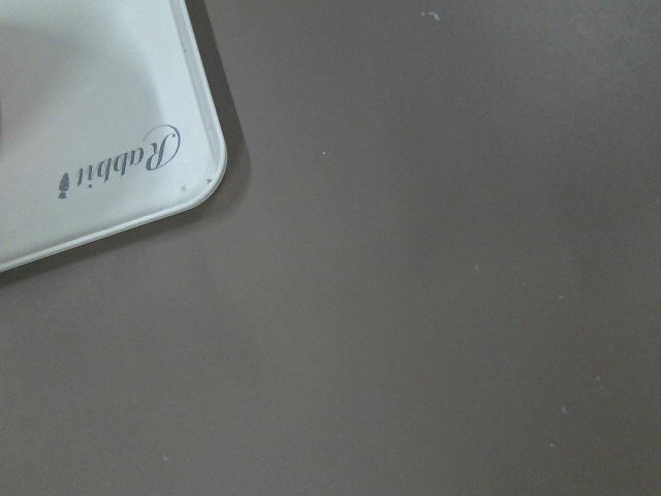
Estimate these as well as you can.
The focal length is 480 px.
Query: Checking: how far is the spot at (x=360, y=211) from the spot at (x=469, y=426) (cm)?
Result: 13.4 centimeters
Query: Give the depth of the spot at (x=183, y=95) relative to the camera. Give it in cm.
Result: 30.9 centimeters
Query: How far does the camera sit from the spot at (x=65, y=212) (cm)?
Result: 30.6 centimeters
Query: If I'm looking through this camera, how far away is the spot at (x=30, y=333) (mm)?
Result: 301 millimeters
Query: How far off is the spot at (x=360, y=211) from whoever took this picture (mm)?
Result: 287 millimeters
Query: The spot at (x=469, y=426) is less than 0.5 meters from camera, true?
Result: yes
